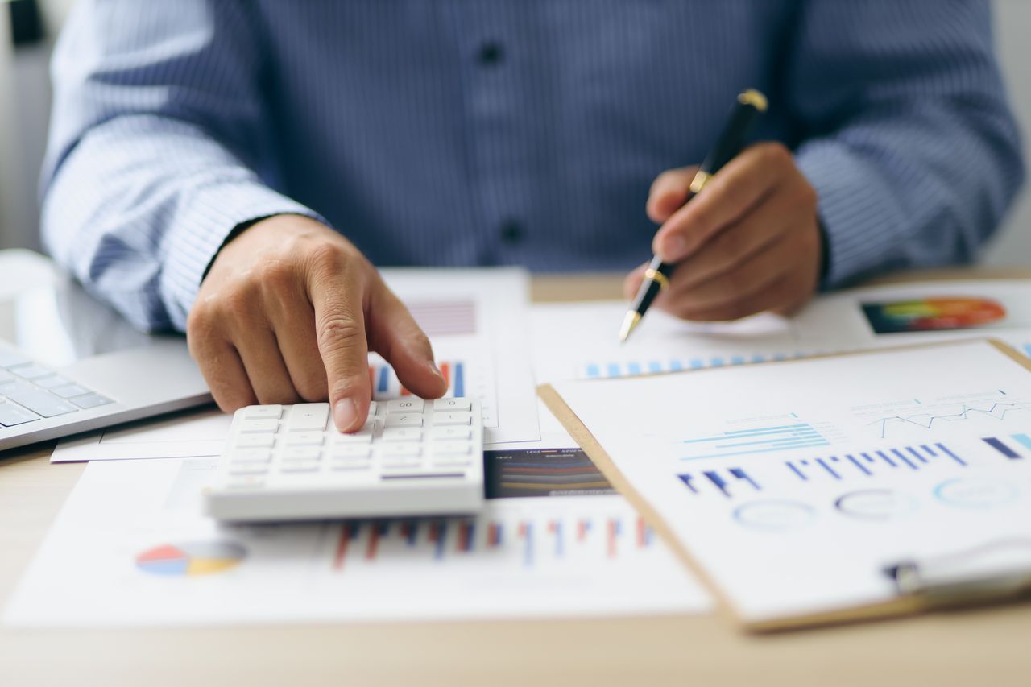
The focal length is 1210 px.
Operator: distance from camera to the white calculator? Measure in mm. Tell me briefly.
Robot: Looks like 499 mm.
Operator: Say how far the white paper document at pixel (350, 565) is from the white calculator at pixel (350, 464). Measure in mm. Tell me briefly.
Robot: approx 46 mm
Operator: How far is the white paper document at pixel (350, 565) from where the picture was taken? Measure in mm. Tell me briefly.
Robot: Roughly 472 mm from the viewpoint.
Operator: wondering how long the white paper document at pixel (350, 565) is
Measure in mm. Tell me briefly.
Robot: 251 mm.
